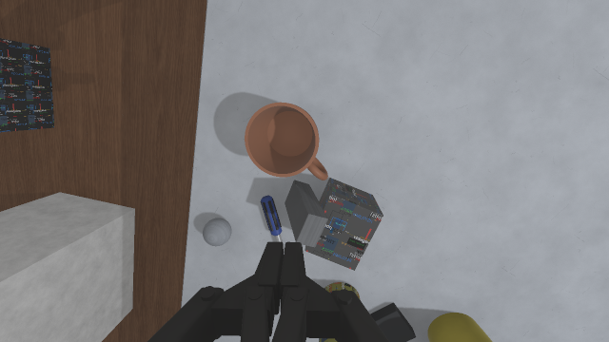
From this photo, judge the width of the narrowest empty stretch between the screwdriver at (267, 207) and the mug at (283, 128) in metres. Approx. 0.060 meters.
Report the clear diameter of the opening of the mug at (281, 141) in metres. Approx. 0.079 meters.
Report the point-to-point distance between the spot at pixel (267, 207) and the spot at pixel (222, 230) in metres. Approx. 0.076 meters.
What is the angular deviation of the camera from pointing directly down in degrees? Approx. 15 deg.
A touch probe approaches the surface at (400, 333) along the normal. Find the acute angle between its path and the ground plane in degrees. Approx. 90 deg.
